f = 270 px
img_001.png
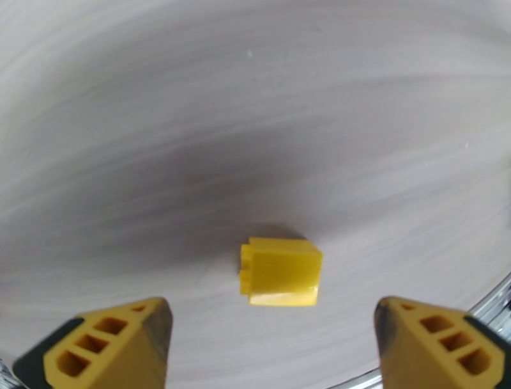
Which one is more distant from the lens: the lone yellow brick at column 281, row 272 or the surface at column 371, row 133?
the surface at column 371, row 133

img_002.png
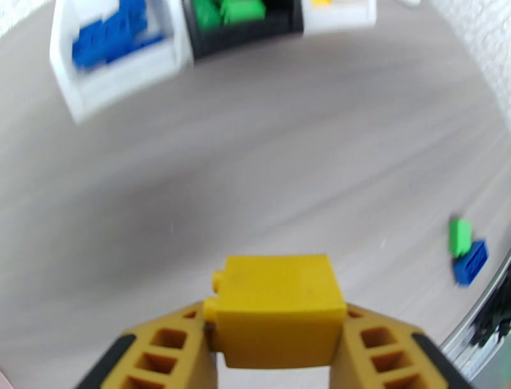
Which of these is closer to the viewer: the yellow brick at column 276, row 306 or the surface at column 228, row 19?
the yellow brick at column 276, row 306

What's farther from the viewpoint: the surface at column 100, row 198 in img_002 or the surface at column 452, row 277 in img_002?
the surface at column 452, row 277 in img_002

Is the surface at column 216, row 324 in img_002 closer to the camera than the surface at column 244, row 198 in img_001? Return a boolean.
true

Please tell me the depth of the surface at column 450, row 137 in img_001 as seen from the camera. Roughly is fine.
18 cm

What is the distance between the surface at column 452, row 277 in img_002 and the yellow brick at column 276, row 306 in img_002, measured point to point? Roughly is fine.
30 cm

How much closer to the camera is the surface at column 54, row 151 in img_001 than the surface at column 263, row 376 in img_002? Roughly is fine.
5 cm

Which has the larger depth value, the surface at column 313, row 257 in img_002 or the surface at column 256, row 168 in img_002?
the surface at column 256, row 168 in img_002

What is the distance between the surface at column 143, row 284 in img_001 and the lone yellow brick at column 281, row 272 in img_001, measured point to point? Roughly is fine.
10 cm

